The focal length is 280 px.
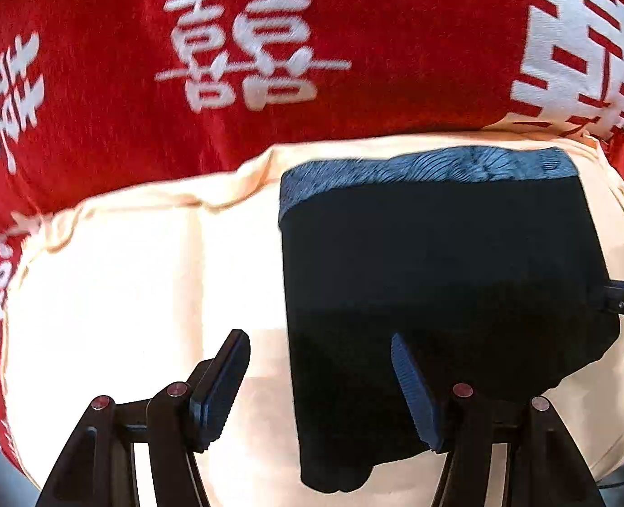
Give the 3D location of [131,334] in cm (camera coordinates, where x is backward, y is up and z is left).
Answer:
(-23.3, -8.0, 18.1)

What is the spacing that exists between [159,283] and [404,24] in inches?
12.86

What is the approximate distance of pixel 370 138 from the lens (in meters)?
0.279

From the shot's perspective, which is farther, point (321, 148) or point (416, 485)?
point (321, 148)

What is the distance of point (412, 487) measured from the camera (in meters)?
0.146

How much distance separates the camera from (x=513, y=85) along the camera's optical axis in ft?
0.625

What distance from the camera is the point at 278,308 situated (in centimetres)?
23.7

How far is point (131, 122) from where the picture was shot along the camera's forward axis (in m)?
0.215

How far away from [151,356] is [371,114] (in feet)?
1.034

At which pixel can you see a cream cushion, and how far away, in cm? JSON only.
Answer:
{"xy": [128, 297], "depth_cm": 24.9}

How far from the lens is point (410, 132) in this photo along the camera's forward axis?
0.893ft

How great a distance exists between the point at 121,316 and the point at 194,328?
0.087 m

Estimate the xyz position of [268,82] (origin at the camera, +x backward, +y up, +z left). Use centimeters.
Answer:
(-20.7, 14.5, 3.8)

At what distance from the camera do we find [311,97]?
0.226 metres

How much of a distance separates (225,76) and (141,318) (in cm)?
23.9

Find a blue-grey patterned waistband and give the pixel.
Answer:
(422, 170)

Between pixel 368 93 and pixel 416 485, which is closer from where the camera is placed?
pixel 416 485

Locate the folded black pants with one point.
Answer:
(431,270)

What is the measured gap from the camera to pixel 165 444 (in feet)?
0.163
